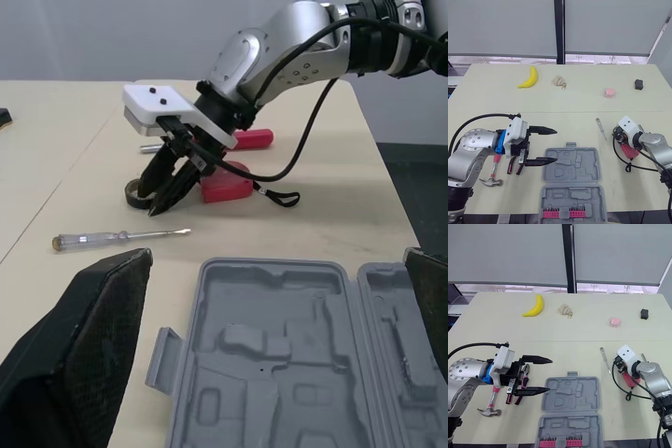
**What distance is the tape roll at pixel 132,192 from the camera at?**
41.5 cm

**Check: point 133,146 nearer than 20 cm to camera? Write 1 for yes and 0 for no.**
0

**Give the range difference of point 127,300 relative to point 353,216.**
-28.8 cm

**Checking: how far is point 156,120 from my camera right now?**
30.3 cm

